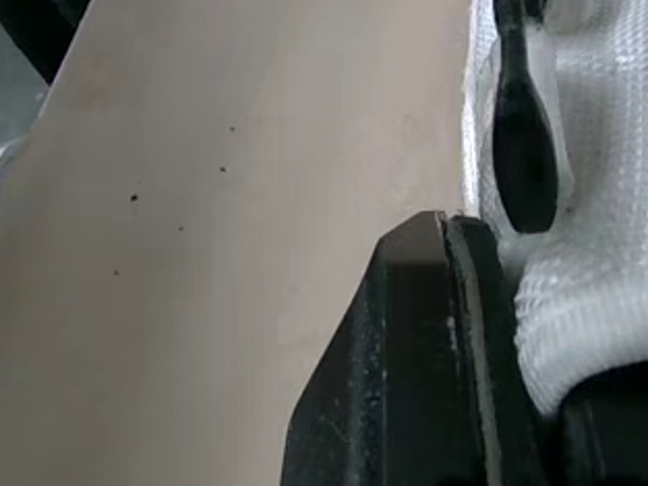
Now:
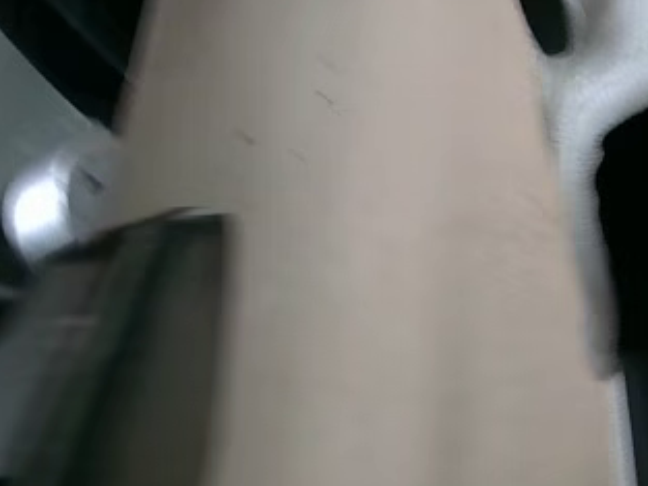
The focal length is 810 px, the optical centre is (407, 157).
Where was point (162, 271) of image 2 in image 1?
on the gripper
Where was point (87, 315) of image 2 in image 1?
on the gripper
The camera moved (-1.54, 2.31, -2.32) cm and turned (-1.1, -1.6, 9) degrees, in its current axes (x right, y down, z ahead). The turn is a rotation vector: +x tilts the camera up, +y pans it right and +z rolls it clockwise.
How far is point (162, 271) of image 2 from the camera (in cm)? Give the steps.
In image 1: it moves with the camera, so can't triangulate
Estimated depth ≈ 7.6 cm
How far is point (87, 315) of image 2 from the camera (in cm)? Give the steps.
In image 1: it moves with the camera, so can't triangulate
Estimated depth ≈ 6.7 cm
